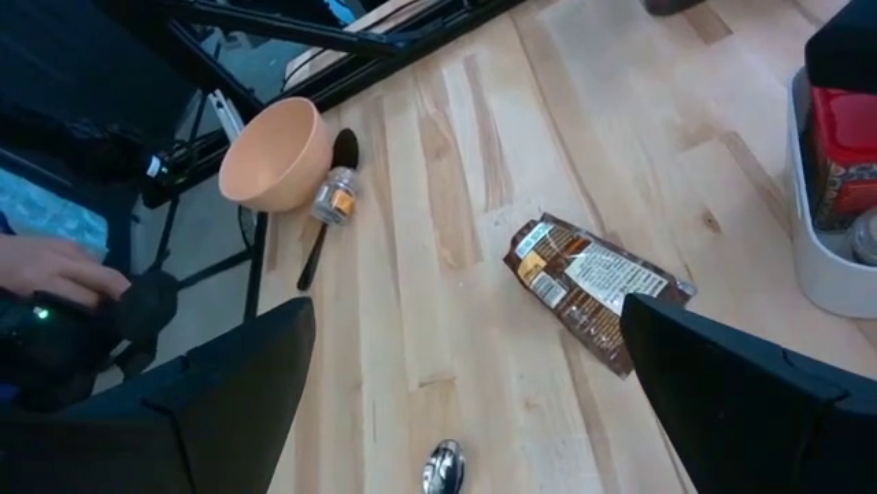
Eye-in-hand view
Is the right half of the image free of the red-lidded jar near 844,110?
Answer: No.
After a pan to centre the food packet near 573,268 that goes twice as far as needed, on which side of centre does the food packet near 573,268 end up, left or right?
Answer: Left.
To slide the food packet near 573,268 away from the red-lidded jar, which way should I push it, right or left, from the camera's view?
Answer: Left.
